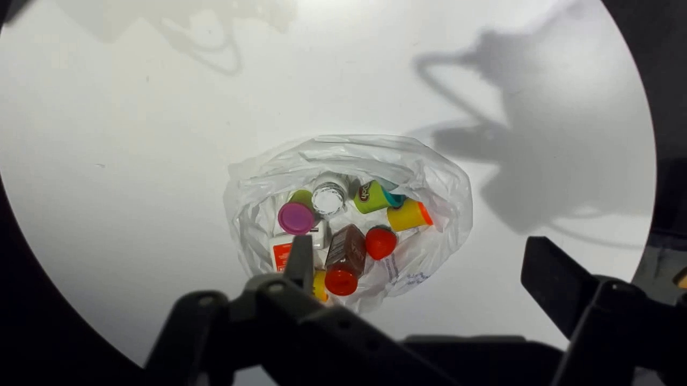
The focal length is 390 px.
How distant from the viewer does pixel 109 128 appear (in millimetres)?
582

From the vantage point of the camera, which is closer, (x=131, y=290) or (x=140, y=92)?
(x=140, y=92)

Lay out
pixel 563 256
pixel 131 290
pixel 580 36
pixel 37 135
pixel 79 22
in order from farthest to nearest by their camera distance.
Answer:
pixel 131 290
pixel 37 135
pixel 79 22
pixel 580 36
pixel 563 256

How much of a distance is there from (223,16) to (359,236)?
33.6 cm

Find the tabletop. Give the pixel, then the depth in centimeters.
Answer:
[161, 160], 59.7 centimeters

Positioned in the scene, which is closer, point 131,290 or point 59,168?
point 59,168

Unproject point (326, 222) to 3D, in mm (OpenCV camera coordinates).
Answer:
(-28, 40, 580)

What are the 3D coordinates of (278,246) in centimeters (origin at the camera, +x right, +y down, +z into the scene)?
(-10.0, 7.8, 59.8)

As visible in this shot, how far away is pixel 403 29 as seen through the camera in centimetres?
45.8

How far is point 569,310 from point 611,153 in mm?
460

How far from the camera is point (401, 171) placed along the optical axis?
517mm

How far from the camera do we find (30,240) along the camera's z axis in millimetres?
731

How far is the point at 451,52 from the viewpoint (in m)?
0.463

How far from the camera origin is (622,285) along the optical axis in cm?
11.5

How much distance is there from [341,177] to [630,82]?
351mm

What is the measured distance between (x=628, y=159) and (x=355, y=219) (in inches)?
14.30

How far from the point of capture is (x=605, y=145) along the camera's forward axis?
49.2 centimetres

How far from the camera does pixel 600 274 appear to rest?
588 mm
